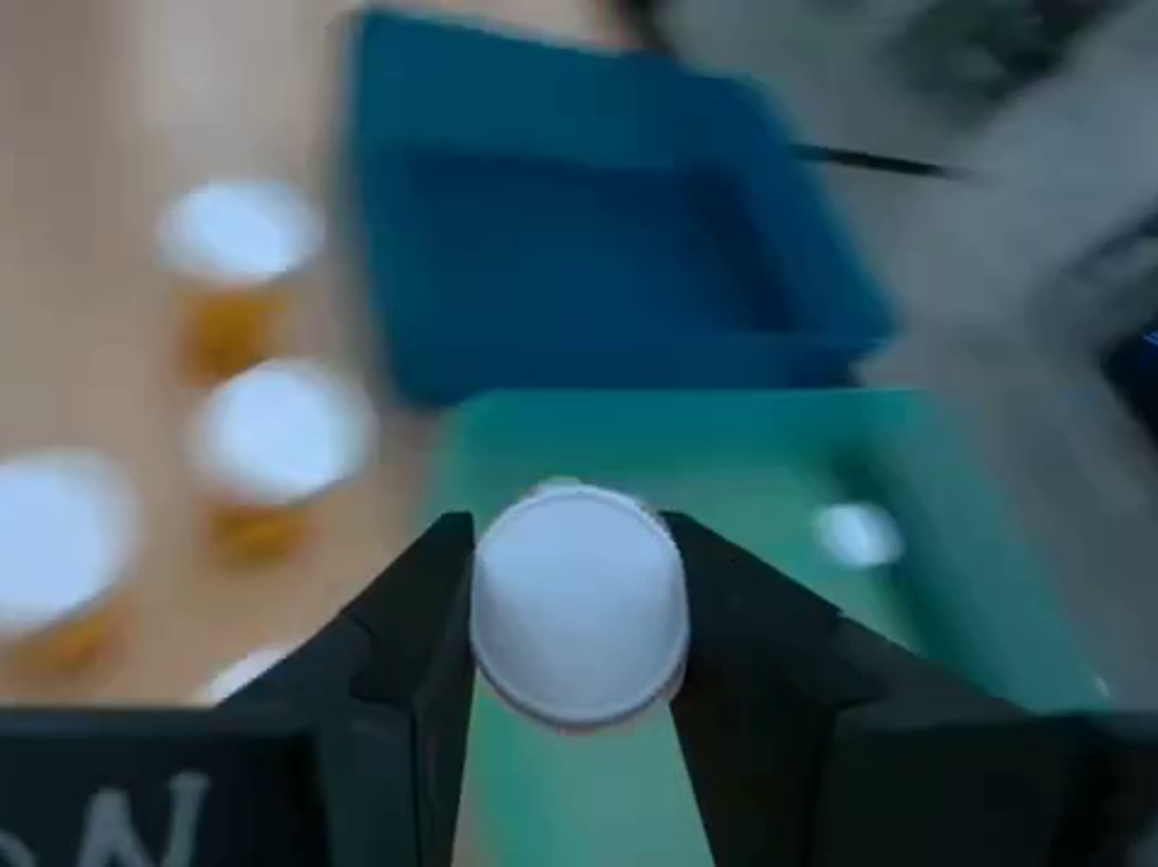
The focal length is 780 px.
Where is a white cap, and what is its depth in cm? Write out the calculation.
Pixel: (577, 604)
Edge pixels: (580, 483), (580, 732)
Size in pixels = 732 - 483 = 249 px
Real size ≈ 2.8 cm
Distance from the camera = focal length × real size / size in pixels = 780 × 2.8 / 249 = 8.8 cm
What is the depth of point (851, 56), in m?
2.391
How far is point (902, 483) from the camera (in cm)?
36.6
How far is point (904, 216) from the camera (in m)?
2.120
